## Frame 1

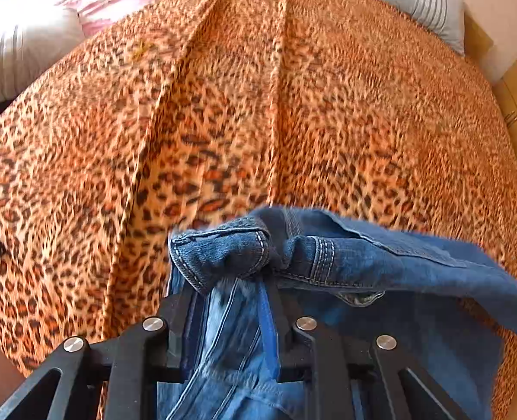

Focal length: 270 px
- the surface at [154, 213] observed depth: 10.9 in
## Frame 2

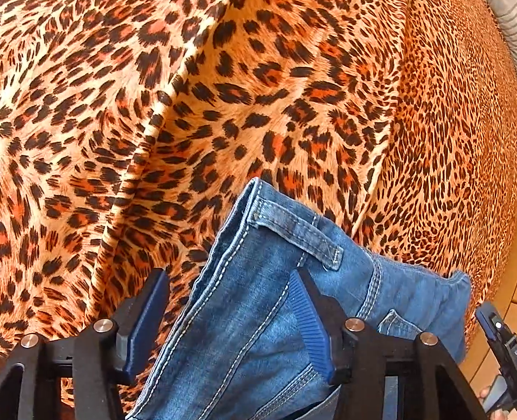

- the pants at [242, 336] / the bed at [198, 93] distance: 4.8 in
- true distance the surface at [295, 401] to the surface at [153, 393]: 3.2 in
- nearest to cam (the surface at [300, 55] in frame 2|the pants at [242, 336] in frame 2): the pants at [242, 336] in frame 2
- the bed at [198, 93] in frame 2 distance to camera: 4.9 in
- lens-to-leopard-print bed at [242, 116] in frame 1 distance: 14.1 in
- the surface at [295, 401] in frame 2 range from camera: 5.0 in
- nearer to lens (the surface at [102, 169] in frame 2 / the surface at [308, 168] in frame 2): the surface at [102, 169] in frame 2
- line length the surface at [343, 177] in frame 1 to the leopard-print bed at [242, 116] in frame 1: 6.5 in
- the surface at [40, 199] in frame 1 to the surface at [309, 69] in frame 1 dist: 19.2 in
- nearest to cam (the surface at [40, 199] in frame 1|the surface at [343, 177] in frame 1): the surface at [40, 199] in frame 1
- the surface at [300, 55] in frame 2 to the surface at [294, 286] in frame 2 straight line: 5.4 in
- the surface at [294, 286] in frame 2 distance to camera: 4.4 in
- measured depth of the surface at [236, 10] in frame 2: 4.9 in
